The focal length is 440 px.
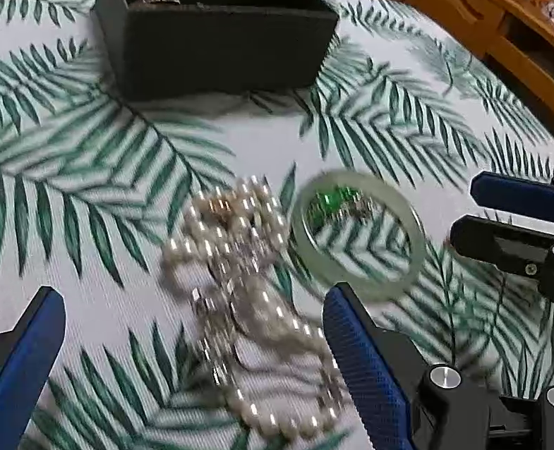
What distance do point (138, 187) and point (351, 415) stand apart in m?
0.134

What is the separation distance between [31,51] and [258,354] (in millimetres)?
225

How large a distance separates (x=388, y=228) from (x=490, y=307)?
0.072 meters

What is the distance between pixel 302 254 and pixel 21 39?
22.5 cm

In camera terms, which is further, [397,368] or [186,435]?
[186,435]

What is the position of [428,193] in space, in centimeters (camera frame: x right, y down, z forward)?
(9.1, -1.7, 24.9)

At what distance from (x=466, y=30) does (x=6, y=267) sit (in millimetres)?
1403

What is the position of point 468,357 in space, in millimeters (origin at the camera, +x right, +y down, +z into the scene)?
(93, 64, 188)

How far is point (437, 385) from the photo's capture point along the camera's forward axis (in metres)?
0.077

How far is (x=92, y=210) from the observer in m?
0.174

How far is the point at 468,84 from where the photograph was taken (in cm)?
37.1

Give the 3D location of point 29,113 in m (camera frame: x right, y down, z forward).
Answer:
(-0.128, -0.058, 0.195)

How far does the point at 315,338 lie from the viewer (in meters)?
0.168

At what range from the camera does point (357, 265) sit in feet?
0.658

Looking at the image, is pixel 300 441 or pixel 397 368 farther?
pixel 300 441

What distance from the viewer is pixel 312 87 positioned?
276 millimetres

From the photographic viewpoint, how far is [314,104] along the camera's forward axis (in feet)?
0.883

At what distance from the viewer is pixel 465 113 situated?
330 millimetres

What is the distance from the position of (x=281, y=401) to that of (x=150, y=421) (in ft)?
0.156

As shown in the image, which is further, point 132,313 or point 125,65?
point 125,65

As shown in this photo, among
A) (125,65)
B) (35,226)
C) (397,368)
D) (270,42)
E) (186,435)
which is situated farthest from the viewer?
(270,42)

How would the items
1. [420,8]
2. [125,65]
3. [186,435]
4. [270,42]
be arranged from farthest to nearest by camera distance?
[420,8] → [270,42] → [125,65] → [186,435]

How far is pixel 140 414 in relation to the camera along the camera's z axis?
13.2 cm
